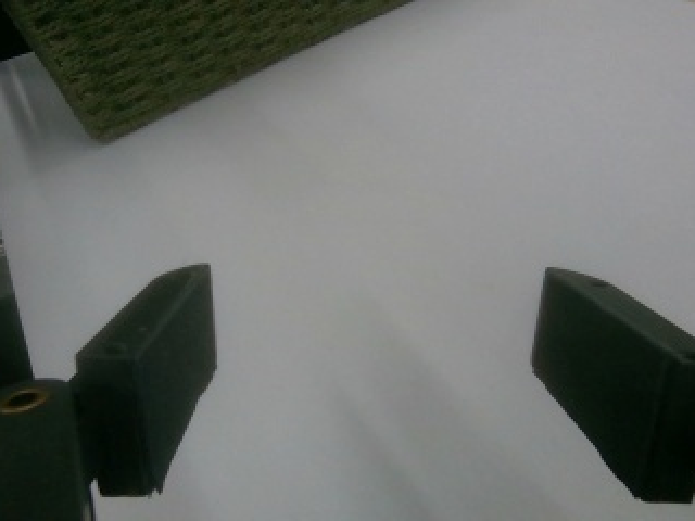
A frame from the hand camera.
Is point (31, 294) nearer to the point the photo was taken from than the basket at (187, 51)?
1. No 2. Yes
2

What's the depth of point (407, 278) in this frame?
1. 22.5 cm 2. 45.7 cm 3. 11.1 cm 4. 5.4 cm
1

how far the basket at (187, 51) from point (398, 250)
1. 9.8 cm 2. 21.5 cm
2

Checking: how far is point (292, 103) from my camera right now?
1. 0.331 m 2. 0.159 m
1

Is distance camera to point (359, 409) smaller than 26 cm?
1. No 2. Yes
2

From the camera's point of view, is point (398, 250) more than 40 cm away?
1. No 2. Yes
1

